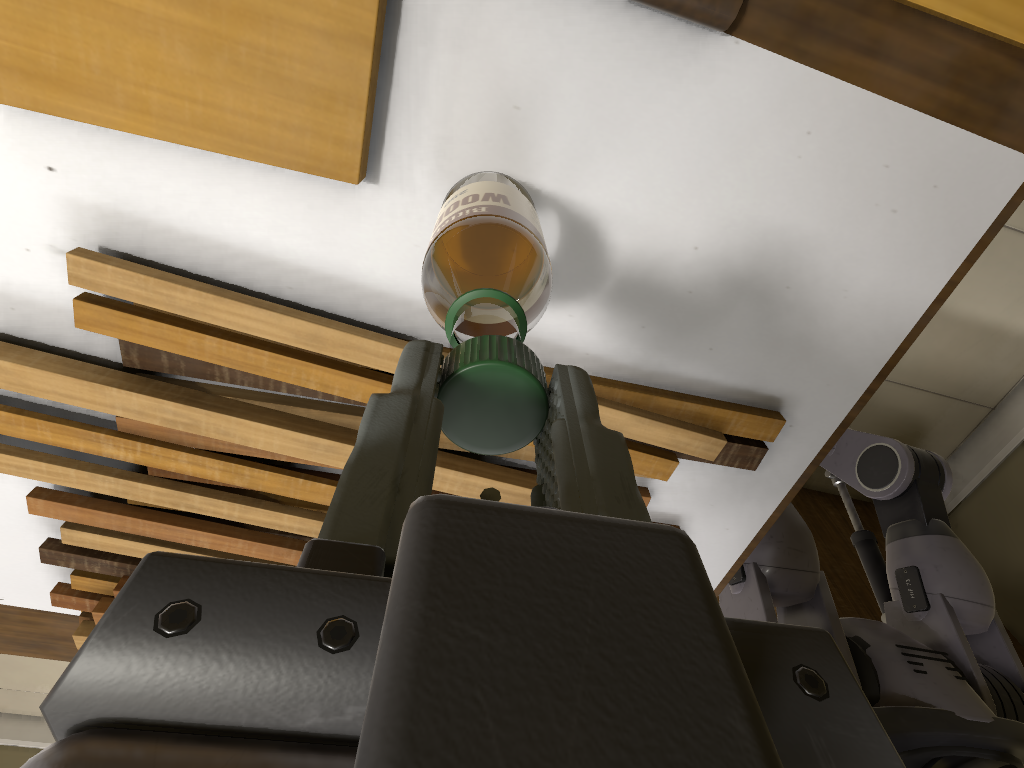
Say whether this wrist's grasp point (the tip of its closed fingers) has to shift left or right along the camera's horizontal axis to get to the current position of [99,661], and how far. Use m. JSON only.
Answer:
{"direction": "left", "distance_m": 0.036}

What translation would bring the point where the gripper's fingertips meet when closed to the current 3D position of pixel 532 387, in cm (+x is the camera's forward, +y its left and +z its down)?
(-1.5, -1.2, -0.2)

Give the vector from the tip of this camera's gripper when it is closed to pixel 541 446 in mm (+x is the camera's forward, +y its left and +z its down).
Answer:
(-7, -14, 15)

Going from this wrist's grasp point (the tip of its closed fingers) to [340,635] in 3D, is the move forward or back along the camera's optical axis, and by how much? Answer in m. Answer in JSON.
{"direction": "back", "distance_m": 0.096}

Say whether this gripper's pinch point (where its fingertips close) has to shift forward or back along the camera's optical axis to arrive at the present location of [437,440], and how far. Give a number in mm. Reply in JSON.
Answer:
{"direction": "back", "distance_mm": 43}

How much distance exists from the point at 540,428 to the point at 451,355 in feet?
0.107

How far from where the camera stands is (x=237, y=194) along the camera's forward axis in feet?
1.062

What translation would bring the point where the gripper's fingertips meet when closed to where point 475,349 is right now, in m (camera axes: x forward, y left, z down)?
(-0.012, 0.004, -0.012)

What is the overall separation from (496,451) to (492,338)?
0.107ft

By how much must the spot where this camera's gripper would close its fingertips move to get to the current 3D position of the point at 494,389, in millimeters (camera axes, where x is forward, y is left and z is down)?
(-15, -1, -1)

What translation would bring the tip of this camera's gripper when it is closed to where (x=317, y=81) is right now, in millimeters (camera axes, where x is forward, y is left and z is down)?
(116, 94, -158)

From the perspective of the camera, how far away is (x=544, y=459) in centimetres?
14.3

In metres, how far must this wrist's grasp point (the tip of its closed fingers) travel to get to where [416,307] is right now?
0.224

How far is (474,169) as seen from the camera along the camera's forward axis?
320mm

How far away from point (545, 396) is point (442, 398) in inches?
1.10

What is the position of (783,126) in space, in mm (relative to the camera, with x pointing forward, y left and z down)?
(313, -158, -150)

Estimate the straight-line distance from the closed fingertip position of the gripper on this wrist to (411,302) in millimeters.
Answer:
223

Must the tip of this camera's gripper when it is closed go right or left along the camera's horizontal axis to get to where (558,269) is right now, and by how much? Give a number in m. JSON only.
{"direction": "right", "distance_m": 0.037}

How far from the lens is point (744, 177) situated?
0.327 meters

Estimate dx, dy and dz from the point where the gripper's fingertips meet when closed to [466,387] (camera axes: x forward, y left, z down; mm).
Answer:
(-15, 6, -2)
